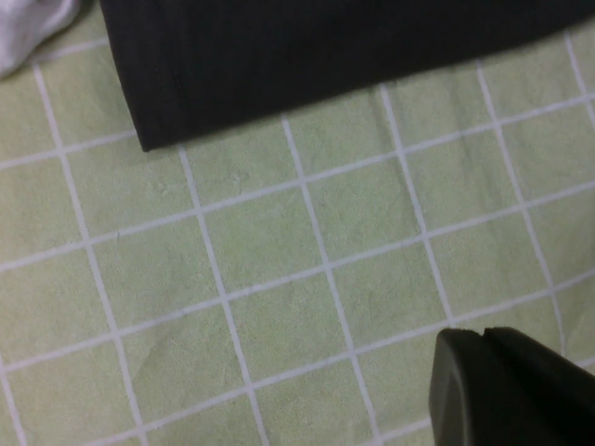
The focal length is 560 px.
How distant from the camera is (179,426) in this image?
0.238 metres

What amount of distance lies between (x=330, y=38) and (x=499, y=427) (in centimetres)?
20.3

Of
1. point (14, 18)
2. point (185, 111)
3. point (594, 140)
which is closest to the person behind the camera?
point (14, 18)

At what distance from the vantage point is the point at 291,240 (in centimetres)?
25.1

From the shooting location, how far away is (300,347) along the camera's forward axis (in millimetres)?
250

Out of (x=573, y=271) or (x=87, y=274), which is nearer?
(x=87, y=274)

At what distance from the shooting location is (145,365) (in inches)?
9.32

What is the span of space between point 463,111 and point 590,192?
7.5 centimetres

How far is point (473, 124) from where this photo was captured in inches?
10.63

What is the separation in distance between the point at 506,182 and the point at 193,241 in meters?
0.149

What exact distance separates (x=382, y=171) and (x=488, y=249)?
0.063 m

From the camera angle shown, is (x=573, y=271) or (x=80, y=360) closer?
(x=80, y=360)

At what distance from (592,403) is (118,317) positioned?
191 millimetres

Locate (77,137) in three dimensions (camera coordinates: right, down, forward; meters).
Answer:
(-0.094, -0.037, 0.236)

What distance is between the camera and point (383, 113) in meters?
0.262

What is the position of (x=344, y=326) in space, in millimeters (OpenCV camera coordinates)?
(21, 47, 254)

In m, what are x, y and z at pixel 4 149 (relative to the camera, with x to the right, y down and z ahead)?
(-0.123, -0.031, 0.230)

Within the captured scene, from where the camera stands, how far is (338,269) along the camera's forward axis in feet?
0.836

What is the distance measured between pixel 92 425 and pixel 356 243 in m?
0.139

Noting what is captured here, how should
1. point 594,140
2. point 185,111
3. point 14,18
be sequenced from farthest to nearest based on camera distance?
point 594,140, point 185,111, point 14,18

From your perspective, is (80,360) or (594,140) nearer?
(80,360)

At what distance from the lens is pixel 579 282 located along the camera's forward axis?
27.8cm

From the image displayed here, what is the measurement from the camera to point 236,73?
24.8cm
